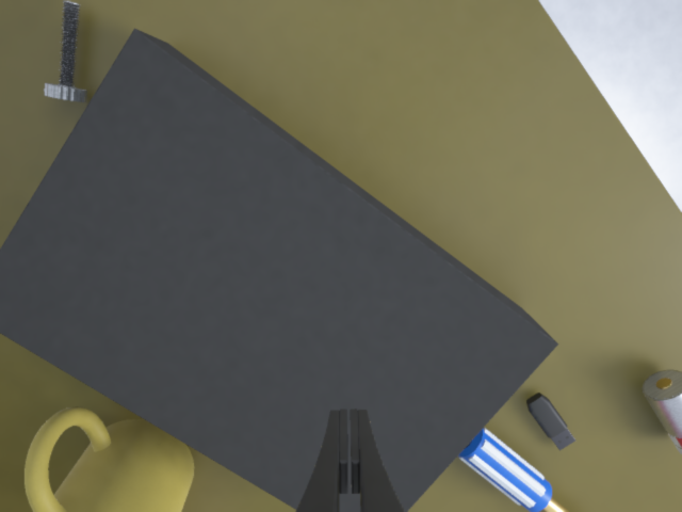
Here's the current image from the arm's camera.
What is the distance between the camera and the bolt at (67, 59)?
~10.4 inches
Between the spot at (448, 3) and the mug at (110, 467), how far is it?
~11.9 inches
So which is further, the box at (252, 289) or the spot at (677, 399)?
the spot at (677, 399)
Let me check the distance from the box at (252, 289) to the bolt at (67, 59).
~5.8 inches
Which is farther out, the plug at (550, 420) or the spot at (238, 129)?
the plug at (550, 420)
